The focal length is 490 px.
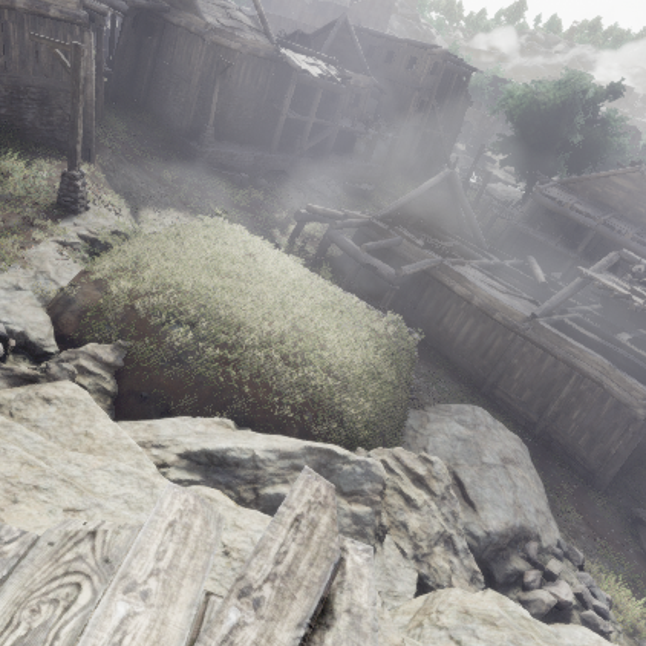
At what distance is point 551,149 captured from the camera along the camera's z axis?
44524 mm

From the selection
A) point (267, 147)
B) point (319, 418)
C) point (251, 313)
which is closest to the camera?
point (319, 418)

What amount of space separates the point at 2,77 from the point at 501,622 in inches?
861

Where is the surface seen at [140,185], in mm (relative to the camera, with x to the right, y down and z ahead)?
(-9019, -6737, 23464)

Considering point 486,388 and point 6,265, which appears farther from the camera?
point 486,388

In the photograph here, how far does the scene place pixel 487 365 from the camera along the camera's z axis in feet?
67.4

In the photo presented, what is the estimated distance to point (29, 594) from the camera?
2378 millimetres

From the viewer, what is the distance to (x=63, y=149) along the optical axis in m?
19.6

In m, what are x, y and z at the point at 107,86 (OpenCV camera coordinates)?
(-13.90, -15.25, 30.60)

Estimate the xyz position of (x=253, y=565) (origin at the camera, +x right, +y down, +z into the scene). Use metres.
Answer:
(-0.39, 1.35, 2.72)

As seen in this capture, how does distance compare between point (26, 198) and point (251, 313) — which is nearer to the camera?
point (251, 313)

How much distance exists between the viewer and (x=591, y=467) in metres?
18.0

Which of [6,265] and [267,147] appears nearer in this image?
[6,265]

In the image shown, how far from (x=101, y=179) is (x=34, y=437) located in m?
15.8

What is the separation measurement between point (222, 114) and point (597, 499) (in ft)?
89.2

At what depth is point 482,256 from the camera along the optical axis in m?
27.2

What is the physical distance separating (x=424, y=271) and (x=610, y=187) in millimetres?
20289

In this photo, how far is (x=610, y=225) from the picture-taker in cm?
3428

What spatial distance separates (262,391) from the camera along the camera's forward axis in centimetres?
1110

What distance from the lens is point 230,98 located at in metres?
29.2

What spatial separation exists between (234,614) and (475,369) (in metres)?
19.5

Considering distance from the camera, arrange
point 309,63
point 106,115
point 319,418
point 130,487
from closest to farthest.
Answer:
1. point 130,487
2. point 319,418
3. point 106,115
4. point 309,63

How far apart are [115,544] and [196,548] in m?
0.48
